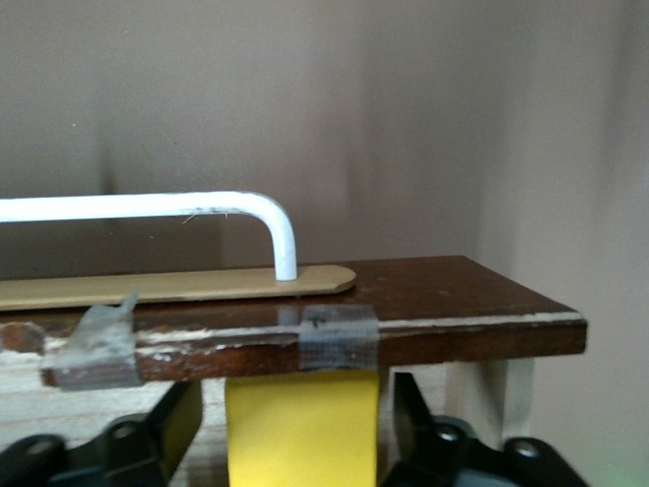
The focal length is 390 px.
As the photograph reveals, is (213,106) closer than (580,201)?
Yes

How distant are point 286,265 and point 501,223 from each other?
22.0 centimetres

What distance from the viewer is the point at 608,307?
1.062 ft

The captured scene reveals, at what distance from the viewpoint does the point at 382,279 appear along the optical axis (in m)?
0.149

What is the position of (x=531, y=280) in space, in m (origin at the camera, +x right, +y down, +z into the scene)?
(0.164, 0.028, 0.313)

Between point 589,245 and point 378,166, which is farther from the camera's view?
point 589,245

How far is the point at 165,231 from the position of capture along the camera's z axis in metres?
0.283

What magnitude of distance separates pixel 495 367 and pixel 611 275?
0.812ft

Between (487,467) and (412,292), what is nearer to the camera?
(487,467)

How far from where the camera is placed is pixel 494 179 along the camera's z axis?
291 mm

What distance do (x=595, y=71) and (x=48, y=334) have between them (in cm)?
35.2

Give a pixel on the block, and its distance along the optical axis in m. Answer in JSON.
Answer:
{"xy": [302, 427], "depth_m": 0.131}

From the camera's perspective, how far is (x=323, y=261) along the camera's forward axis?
29.7 cm

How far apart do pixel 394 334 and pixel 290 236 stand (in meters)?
0.052

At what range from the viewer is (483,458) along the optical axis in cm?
10.5

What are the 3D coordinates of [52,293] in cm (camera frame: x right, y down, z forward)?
(-9.4, 1.7, 13.2)

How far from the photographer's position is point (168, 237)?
0.284 metres

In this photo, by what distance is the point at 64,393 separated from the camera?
175 millimetres
